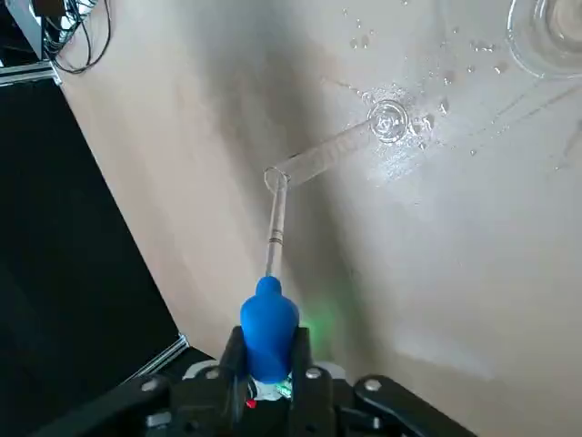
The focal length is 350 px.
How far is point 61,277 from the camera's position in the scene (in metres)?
1.251

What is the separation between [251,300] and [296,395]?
5.6 cm

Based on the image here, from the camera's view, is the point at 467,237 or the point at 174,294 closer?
the point at 467,237

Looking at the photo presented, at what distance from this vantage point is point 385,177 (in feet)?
1.781

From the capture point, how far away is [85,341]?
4.262 ft

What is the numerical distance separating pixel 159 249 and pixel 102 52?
0.663 m

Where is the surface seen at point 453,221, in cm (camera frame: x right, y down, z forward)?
(23.0, 0.2, 50.1)

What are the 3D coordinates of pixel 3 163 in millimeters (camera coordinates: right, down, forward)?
(-942, -184, 1139)

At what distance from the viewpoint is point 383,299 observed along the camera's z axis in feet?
2.156

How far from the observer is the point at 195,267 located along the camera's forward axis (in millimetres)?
1149

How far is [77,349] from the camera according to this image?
4.203 feet

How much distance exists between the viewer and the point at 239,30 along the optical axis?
0.606 m

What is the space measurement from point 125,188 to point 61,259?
1.138 ft

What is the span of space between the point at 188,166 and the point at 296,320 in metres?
0.825

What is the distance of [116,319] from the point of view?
1.380 m

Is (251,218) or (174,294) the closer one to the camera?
(251,218)

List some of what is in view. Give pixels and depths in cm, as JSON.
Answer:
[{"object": "pipette", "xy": [270, 309], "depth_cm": 14.1}]

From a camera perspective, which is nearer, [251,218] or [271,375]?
[271,375]
